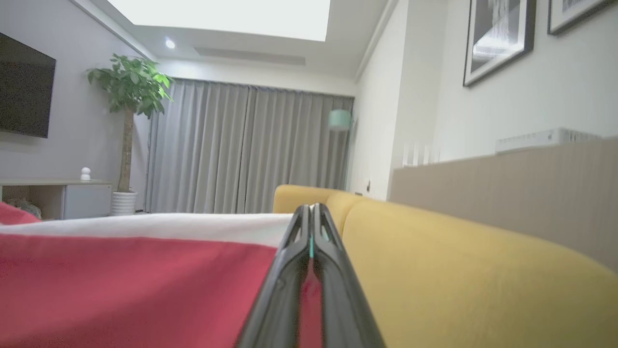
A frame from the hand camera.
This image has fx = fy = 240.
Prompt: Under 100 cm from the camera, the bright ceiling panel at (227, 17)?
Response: No.

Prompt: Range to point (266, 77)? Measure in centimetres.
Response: 356.7 cm.

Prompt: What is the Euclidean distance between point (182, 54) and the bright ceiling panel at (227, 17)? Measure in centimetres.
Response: 132.3 cm.

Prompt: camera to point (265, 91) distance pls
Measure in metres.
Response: 3.636 m.

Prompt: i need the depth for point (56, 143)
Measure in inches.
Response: 87.9 in.

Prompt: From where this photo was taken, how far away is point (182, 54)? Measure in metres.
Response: 3.382 m.

